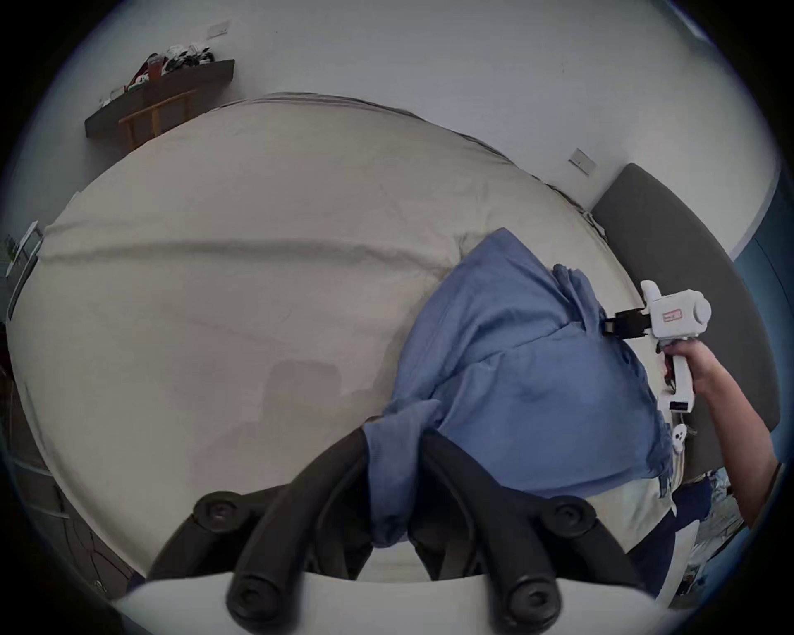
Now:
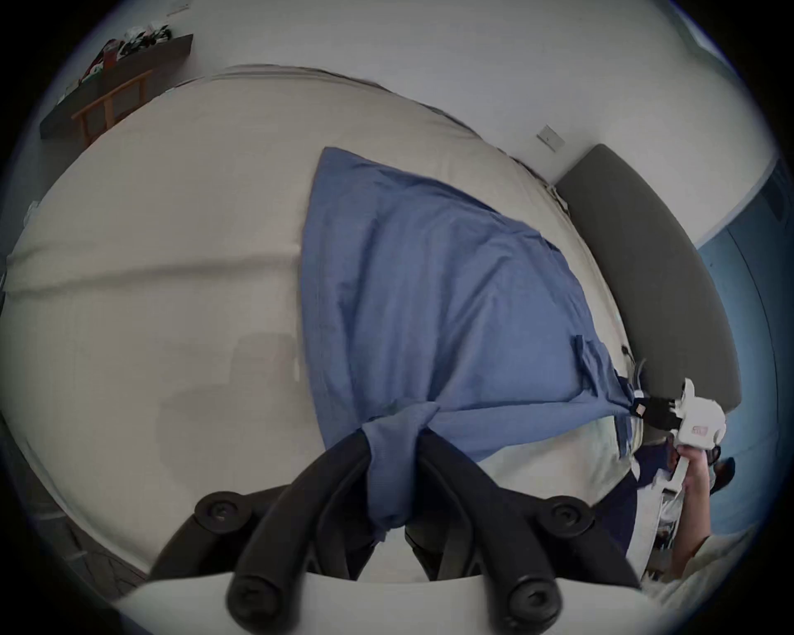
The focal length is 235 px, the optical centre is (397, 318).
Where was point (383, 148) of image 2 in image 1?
[416, 168]
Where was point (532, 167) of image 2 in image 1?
[567, 193]
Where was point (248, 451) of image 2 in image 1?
[232, 443]
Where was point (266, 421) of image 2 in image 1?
[257, 414]
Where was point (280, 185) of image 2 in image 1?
[311, 193]
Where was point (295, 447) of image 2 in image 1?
[283, 450]
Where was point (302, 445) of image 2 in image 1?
[293, 449]
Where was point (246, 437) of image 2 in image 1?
[233, 428]
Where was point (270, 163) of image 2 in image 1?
[304, 175]
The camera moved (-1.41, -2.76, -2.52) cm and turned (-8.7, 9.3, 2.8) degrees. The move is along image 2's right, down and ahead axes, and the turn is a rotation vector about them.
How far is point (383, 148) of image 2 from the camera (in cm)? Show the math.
In image 1: (416, 168)
Lens distortion: too large to triangulate
Estimated depth ≈ 41.5 cm
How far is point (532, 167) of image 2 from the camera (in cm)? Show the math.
In image 1: (567, 193)
Lens distortion: too large to triangulate
Estimated depth ≈ 105.8 cm
